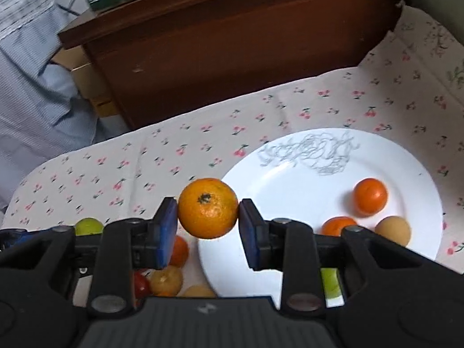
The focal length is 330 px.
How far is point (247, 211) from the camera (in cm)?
12.7
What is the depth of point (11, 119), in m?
0.627
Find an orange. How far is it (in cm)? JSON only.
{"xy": [206, 203], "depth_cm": 14.3}
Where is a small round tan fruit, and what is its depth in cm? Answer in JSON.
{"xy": [395, 229], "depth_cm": 20.2}
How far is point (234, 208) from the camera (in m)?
0.147
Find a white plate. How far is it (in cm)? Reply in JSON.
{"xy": [303, 177], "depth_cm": 30.5}
